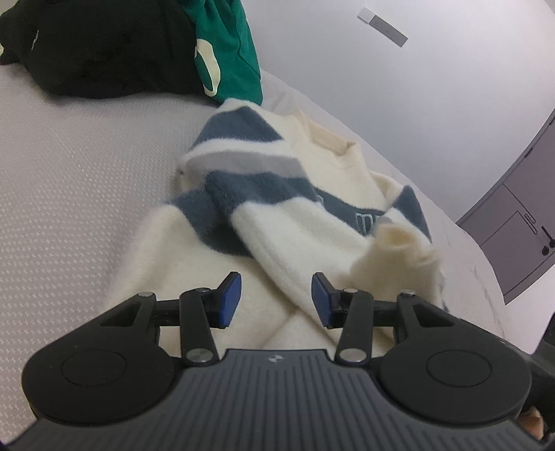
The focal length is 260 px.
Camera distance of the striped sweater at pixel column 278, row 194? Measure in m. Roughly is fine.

0.26 meters

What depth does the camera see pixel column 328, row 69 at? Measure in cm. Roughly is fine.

147 centimeters

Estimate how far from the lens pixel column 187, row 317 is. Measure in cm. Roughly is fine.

8 centimeters

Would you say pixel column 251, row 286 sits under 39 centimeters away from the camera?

yes

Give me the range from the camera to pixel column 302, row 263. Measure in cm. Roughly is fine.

21 centimeters

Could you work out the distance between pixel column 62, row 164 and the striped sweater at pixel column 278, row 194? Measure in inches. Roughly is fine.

9 inches

